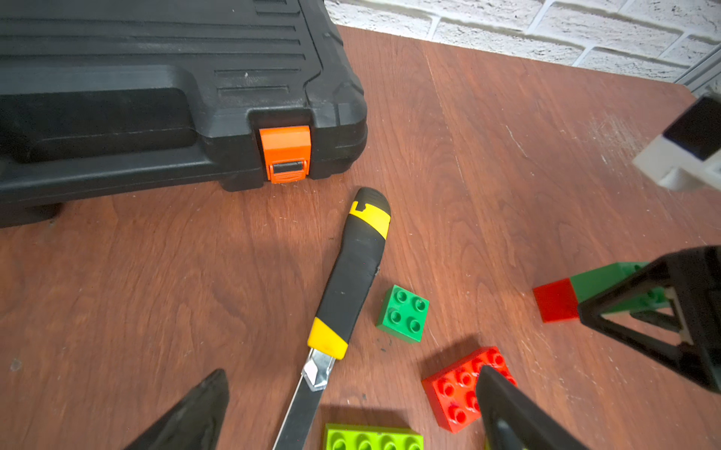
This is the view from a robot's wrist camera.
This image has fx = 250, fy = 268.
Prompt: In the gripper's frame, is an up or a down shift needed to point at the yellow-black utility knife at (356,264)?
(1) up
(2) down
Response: 2

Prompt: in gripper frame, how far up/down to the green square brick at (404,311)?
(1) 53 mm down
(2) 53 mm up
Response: 1

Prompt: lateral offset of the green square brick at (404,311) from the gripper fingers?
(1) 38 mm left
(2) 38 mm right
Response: 2

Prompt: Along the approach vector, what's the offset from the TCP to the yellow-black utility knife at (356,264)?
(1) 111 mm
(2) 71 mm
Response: 1

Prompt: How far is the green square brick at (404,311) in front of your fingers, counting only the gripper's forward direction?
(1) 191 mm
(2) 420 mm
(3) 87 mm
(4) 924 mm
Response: 3

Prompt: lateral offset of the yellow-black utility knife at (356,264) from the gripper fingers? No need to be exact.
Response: 1 mm right

